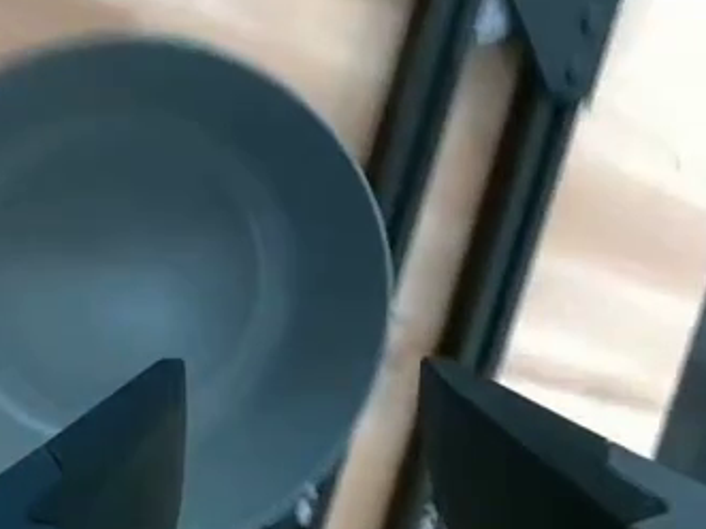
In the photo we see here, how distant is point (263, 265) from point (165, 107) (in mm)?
73

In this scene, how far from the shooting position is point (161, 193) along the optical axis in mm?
246

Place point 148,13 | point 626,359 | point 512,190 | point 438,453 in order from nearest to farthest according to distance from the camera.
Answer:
1. point 438,453
2. point 148,13
3. point 512,190
4. point 626,359

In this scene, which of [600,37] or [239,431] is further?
[600,37]

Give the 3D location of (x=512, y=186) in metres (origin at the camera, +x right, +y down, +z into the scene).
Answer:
(0.063, -0.031, 0.294)

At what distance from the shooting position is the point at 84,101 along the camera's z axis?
8.43 inches

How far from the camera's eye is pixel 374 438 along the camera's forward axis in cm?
29.7

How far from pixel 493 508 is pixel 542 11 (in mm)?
244

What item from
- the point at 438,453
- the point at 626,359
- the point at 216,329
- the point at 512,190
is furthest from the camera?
the point at 626,359

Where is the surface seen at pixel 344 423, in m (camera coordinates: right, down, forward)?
(-0.004, 0.059, 0.258)

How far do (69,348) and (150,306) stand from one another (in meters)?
0.033

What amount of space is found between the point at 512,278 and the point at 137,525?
9.61 inches

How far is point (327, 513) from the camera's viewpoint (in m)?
0.282

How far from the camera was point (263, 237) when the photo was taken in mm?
264

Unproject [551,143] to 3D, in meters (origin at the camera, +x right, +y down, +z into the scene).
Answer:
(0.079, -0.049, 0.299)

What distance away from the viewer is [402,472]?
0.305 metres

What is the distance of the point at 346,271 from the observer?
0.826 feet

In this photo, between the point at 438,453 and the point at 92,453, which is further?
the point at 438,453

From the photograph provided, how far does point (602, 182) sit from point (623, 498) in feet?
0.919

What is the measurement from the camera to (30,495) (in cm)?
5.9

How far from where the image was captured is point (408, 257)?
11.55 inches

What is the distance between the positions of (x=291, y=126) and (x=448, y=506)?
15.1cm

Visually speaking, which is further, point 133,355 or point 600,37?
point 600,37
